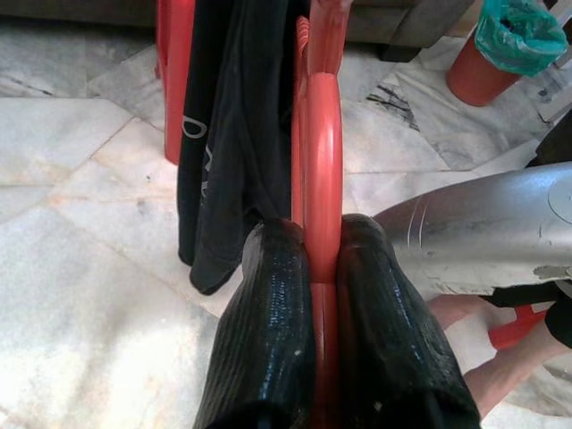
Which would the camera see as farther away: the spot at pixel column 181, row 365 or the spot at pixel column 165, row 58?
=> The spot at pixel column 165, row 58
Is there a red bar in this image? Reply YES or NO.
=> YES
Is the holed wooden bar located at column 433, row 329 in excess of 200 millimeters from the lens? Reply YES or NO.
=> I can't find the holed wooden bar in this picture.
